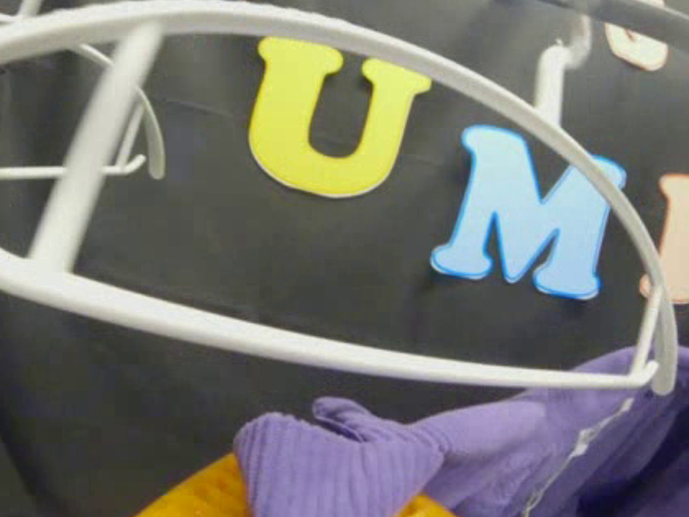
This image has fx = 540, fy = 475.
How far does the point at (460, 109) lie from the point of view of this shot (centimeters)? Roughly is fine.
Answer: about 100 centimeters
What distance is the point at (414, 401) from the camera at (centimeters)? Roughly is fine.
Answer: about 96 centimeters
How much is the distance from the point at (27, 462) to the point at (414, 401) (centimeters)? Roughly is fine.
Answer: about 92 centimeters
